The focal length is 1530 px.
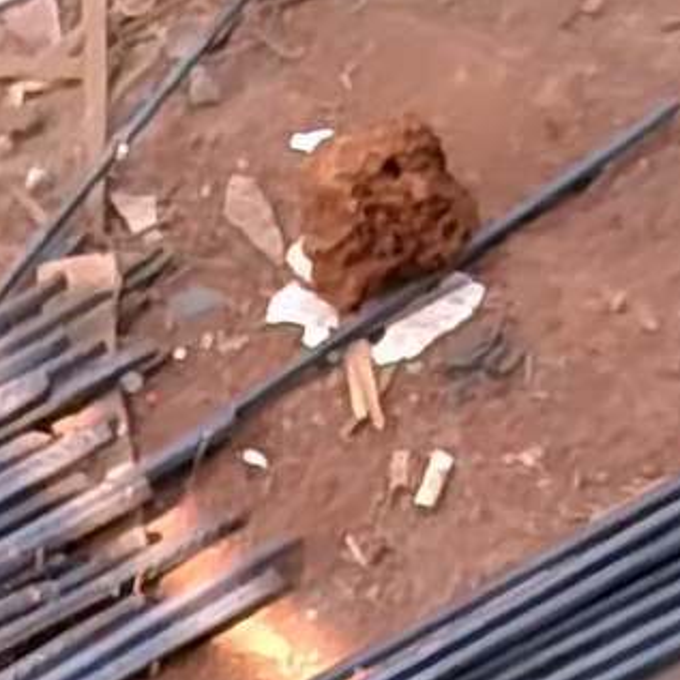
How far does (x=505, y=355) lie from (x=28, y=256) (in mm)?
227

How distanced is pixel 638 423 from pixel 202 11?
313 mm

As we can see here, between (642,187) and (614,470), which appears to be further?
(642,187)

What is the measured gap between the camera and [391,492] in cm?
67.7

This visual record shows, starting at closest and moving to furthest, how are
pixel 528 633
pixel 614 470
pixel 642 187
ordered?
1. pixel 528 633
2. pixel 614 470
3. pixel 642 187

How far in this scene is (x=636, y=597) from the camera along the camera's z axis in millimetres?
588

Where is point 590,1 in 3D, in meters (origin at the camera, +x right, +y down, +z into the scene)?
(0.132, -0.180, 0.831)

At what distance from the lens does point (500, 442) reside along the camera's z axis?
69.8 cm

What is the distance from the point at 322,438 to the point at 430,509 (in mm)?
57

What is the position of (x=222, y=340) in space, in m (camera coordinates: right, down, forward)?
(-0.055, 0.000, 0.710)

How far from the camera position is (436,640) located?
57.2cm

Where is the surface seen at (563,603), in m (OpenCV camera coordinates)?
(0.083, 0.099, 0.584)

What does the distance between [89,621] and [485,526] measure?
17.8 centimetres

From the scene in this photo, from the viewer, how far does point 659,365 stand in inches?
28.15

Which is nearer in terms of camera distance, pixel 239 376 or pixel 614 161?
pixel 239 376

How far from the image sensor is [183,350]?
70.5cm

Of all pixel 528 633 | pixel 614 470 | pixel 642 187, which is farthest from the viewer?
pixel 642 187

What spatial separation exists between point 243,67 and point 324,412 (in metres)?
0.205

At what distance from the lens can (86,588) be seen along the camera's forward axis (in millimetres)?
625

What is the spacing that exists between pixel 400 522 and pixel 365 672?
0.392 feet

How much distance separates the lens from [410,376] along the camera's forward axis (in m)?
0.709

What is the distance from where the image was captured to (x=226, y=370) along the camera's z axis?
70.1cm
